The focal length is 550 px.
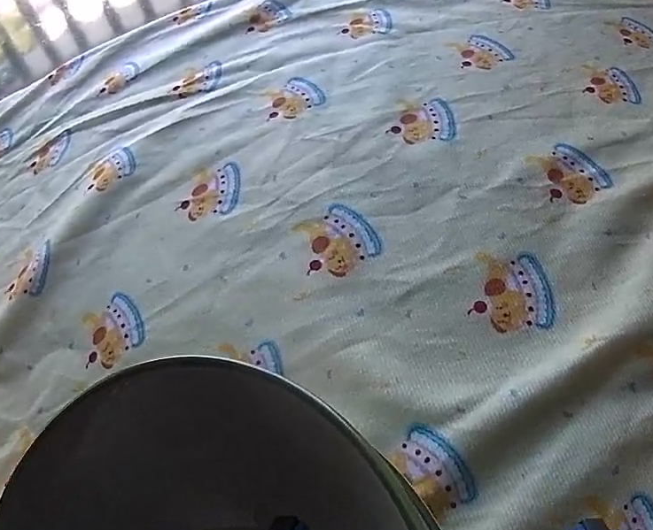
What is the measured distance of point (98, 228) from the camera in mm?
295

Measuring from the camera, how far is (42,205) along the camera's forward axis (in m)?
0.325

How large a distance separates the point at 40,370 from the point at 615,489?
0.889 feet

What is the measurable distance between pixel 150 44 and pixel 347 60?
182 mm

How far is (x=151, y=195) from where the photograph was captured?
0.985 ft

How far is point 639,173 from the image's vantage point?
242 mm

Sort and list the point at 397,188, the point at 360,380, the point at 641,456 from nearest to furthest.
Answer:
the point at 641,456
the point at 360,380
the point at 397,188

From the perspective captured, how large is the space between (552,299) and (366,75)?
0.598 feet

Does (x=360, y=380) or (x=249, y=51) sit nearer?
(x=360, y=380)

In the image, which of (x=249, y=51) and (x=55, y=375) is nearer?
(x=55, y=375)

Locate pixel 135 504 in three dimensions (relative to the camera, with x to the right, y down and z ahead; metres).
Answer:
(-0.056, 0.062, 0.135)

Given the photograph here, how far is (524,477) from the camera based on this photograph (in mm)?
176

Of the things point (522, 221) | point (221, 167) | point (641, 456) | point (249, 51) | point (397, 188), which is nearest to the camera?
point (641, 456)

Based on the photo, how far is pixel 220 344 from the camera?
0.235 meters

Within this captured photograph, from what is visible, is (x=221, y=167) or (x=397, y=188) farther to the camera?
(x=221, y=167)

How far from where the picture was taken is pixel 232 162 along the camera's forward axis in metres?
0.299

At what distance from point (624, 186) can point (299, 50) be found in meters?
0.224

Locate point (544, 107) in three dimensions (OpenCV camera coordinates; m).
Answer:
(0.115, -0.093, 0.280)

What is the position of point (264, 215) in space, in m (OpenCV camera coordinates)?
(-0.031, -0.025, 0.271)

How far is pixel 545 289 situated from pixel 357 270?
8.2 cm

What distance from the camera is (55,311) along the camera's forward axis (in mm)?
271

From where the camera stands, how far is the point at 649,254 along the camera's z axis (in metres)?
0.216

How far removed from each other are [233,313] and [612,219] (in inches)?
7.03
